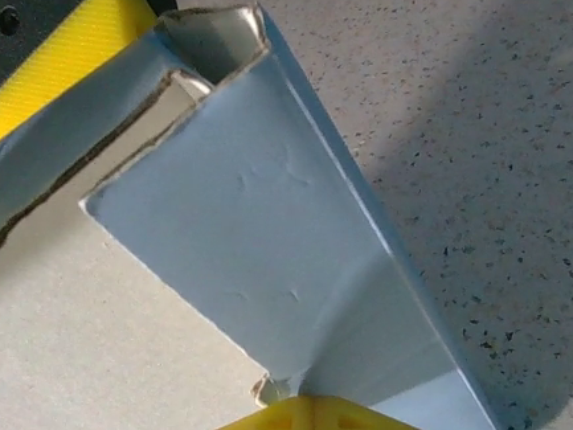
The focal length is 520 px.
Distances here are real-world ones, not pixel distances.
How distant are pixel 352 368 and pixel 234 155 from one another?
44mm

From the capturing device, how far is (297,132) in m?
0.06

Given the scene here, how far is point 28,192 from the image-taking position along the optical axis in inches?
2.78

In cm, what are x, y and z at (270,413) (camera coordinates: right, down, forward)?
(-0.3, 3.2, 8.2)

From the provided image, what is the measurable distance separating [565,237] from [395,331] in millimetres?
112

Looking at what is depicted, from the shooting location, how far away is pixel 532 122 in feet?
0.67

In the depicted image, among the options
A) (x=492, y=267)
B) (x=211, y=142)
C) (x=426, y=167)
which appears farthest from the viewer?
(x=426, y=167)

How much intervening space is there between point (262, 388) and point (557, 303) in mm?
115

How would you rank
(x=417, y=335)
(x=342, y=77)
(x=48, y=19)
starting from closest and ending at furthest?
1. (x=417, y=335)
2. (x=48, y=19)
3. (x=342, y=77)

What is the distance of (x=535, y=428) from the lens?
0.451 ft

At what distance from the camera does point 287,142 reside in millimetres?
63

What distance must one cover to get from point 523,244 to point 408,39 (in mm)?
150

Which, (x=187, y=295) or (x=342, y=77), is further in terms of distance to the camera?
(x=342, y=77)

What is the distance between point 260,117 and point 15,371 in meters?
0.06

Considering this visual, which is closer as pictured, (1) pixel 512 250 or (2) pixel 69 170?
(2) pixel 69 170

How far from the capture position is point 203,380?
0.08m

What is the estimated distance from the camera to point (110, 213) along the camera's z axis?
0.202 ft

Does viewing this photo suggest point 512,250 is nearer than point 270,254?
No

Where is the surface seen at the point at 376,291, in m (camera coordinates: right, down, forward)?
(0.014, 0.012, 0.080)

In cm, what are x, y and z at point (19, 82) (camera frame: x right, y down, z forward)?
(-6.0, -2.9, 11.8)

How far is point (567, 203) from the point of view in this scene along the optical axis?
176 mm

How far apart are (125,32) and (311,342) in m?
0.07

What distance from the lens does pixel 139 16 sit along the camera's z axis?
0.11 metres
